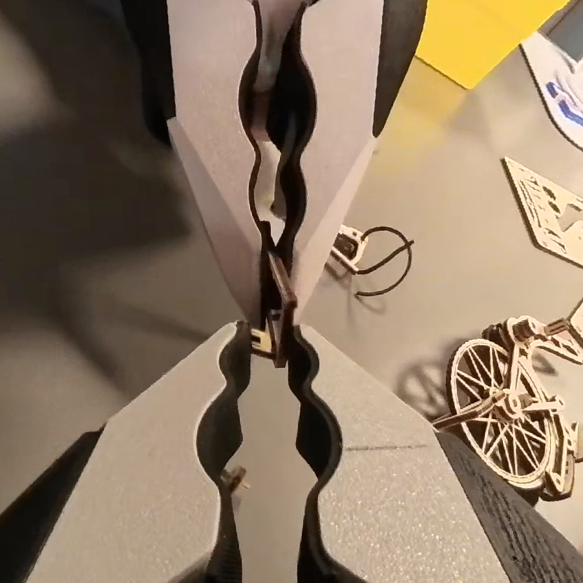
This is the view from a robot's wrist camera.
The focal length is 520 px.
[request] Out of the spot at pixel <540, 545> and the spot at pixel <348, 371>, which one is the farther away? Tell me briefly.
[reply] The spot at pixel <348, 371>, by depth.
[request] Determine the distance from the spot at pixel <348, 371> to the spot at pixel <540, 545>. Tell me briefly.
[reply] Approximately 51 mm.
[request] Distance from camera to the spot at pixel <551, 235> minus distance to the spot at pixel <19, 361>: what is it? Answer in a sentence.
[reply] The spot at pixel <551, 235> is 248 mm farther back.
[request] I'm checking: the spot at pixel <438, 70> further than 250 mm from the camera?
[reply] yes
